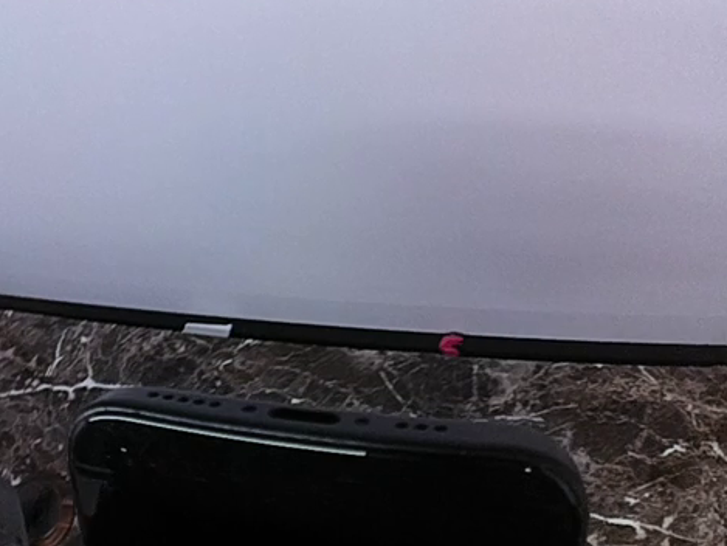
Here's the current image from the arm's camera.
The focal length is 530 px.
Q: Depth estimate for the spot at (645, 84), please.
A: 306 mm
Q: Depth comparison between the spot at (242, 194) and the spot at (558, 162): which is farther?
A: the spot at (242, 194)
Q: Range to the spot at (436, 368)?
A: 525 mm
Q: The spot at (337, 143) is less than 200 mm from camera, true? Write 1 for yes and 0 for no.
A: 0
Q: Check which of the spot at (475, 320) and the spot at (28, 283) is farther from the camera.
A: the spot at (28, 283)
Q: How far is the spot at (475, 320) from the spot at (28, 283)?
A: 596 mm
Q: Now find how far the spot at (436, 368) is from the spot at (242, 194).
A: 253 mm
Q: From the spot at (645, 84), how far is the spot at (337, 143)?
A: 227 mm
